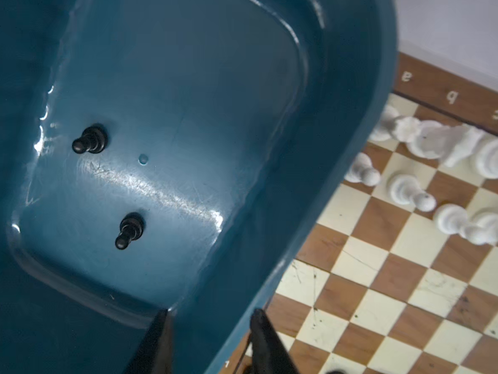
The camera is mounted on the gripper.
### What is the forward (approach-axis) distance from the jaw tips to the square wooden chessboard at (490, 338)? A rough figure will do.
~5 cm

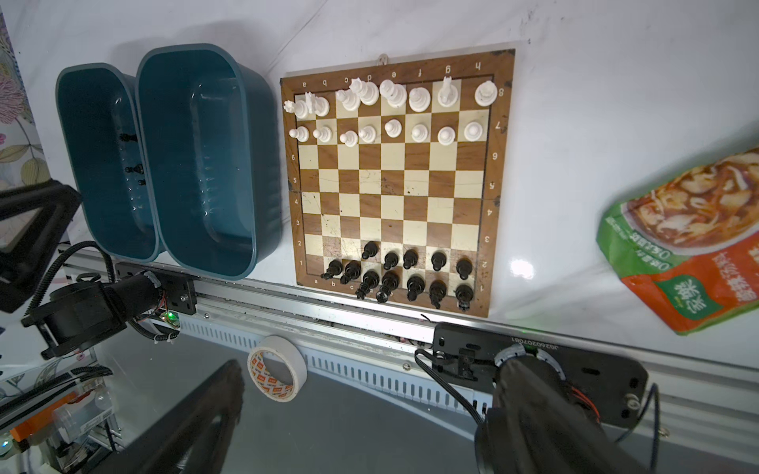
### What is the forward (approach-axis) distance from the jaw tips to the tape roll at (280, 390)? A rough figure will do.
~21 cm

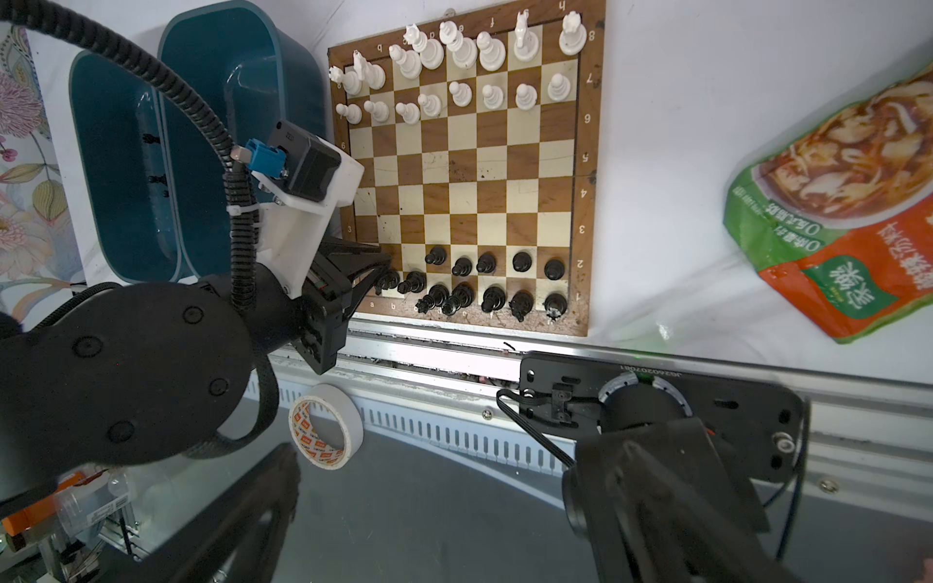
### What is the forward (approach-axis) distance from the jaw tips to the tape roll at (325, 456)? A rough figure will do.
~21 cm

